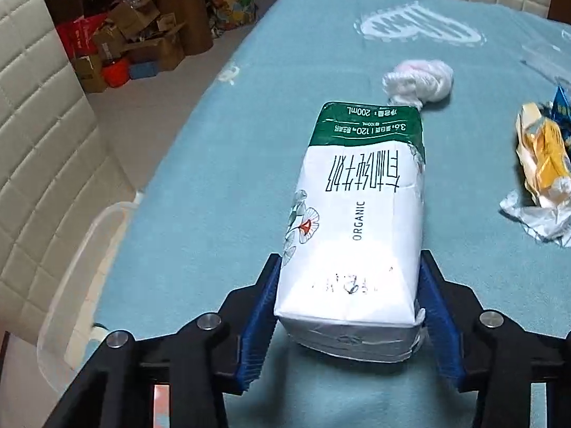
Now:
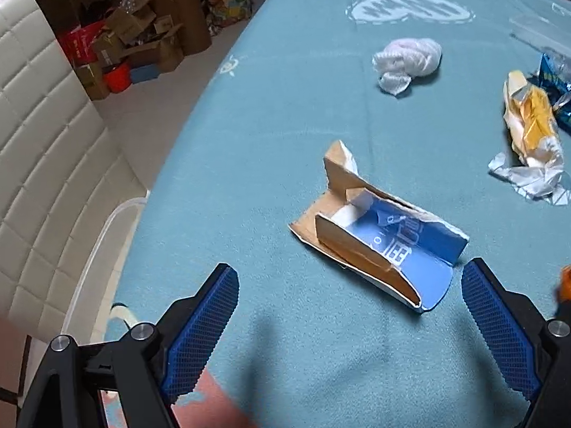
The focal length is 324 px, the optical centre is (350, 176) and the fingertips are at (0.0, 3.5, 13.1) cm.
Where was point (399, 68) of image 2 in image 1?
[410, 91]
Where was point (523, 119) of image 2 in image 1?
[536, 154]
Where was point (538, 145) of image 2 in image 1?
[551, 185]
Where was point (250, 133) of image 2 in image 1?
[248, 149]
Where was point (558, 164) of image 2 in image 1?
out of view
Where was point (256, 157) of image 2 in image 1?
[253, 175]
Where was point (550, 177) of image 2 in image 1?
[562, 220]
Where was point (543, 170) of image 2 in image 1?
[555, 211]
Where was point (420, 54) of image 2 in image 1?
[433, 78]
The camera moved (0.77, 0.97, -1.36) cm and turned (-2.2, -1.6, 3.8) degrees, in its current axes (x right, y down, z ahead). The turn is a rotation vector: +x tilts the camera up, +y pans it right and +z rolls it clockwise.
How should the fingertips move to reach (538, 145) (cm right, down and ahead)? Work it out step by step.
Match in image 1: (551, 185)
Lens distortion: too large to triangulate
Depth ≈ 17.5 cm
Right of the camera ≈ 11.6 cm
Down from the camera ≈ -1.9 cm
From the fingertips = (right, down, depth) - fingertips = (11.6, -1.9, 17.5) - (0.0, 3.5, 13.1) = (11.6, -5.4, 4.4) cm
Is that point where the fingertips would close? no
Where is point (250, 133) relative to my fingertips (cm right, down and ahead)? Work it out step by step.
Match in image 1: (248, 149)
Lens distortion: too large to triangulate
Depth ≈ 22.4 cm
Right of the camera ≈ -7.2 cm
Down from the camera ≈ -3.1 cm
From the fingertips = (right, down, depth) - fingertips = (-7.2, -3.1, 22.4) - (0.0, 3.5, 13.1) = (-7.2, -6.6, 9.3) cm
Is that point where the fingertips would close? no
